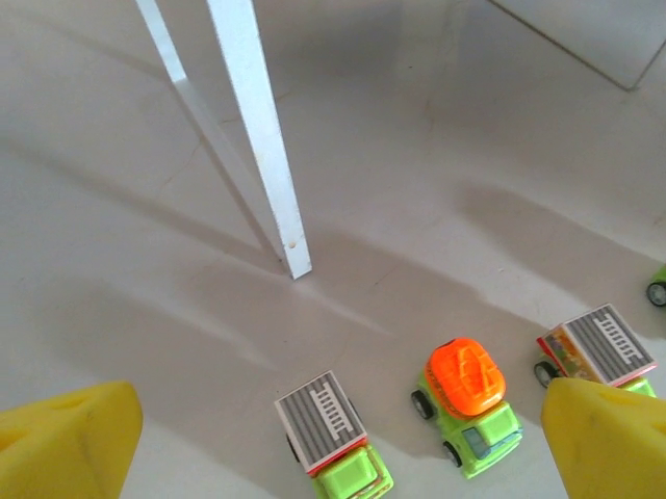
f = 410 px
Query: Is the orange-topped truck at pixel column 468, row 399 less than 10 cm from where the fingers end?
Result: Yes.
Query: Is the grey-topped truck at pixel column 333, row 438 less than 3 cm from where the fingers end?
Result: No.
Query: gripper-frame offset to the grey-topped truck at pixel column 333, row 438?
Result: 0.2 cm left / 5.6 cm down / 3.6 cm forward.
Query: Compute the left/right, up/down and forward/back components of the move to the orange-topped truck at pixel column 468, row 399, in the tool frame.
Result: 5.0 cm right / 4.8 cm down / 4.7 cm forward.
